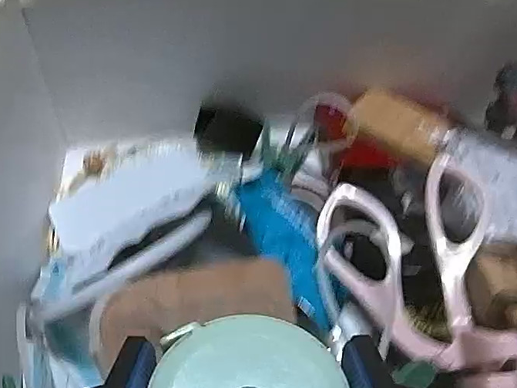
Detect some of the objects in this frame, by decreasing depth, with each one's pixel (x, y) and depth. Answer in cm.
- black plastic part: [218, 127]; 24.8 cm
- blue plastic packet: [280, 227]; 16.9 cm

